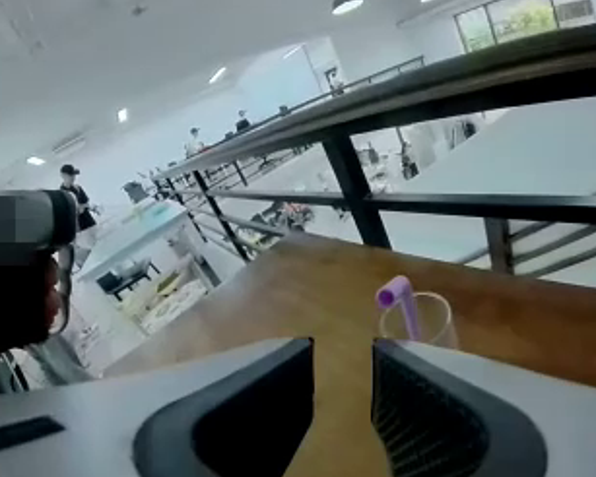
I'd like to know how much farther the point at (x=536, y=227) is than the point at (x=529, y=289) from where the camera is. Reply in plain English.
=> Seen from the camera, the point at (x=536, y=227) lies further off than the point at (x=529, y=289) by about 1522 mm.
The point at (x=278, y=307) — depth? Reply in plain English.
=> The z-distance from the camera to the point at (x=278, y=307) is 588 mm.
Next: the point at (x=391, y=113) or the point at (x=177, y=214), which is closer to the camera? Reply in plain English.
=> The nearer to the camera, of the point at (x=391, y=113) and the point at (x=177, y=214), is the point at (x=391, y=113).
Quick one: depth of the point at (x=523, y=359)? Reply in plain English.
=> From where the picture was taken, the point at (x=523, y=359) is about 270 mm away.
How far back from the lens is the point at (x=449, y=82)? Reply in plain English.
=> As far as I can tell, the point at (x=449, y=82) is 327 mm from the camera.
